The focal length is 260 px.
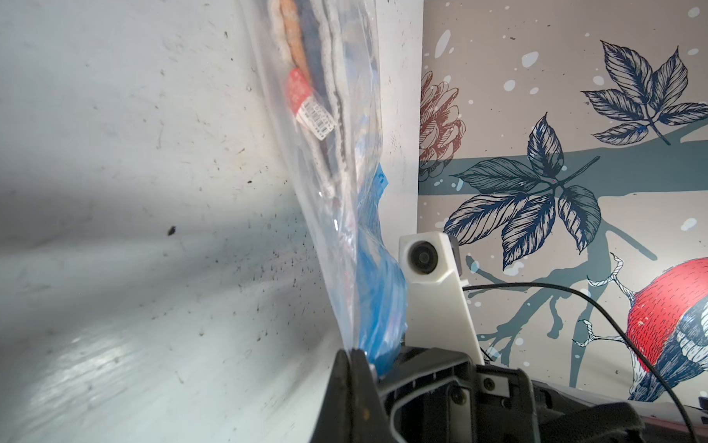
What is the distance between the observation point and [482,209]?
2.113 feet

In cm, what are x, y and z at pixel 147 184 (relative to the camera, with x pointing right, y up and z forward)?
(-7.7, 1.3, 9.6)

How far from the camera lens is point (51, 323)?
7.7 centimetres

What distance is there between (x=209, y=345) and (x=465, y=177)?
65.4 centimetres

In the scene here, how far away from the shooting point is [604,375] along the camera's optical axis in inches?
22.76

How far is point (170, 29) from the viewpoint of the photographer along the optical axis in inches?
3.80

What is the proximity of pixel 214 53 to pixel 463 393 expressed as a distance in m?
0.194

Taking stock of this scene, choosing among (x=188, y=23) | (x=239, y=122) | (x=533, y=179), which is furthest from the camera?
(x=533, y=179)

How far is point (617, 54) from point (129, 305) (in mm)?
817

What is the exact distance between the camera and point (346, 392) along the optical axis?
7.4cm

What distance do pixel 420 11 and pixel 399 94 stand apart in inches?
11.51

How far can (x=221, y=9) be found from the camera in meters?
0.116

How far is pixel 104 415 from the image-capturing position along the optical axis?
0.091 m

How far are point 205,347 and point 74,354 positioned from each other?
0.164ft

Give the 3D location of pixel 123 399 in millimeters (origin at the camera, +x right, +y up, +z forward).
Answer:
(-85, -61, 96)

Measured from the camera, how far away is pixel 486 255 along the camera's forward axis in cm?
64.7

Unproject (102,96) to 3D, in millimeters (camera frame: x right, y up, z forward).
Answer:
(-81, 37, 81)

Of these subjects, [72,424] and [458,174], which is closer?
[72,424]

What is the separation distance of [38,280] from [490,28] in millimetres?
821

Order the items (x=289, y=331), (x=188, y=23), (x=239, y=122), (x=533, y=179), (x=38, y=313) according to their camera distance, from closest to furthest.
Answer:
(x=38, y=313) < (x=188, y=23) < (x=239, y=122) < (x=289, y=331) < (x=533, y=179)

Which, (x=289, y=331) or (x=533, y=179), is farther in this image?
(x=533, y=179)

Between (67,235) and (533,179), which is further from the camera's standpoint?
(533,179)

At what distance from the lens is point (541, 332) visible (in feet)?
2.015
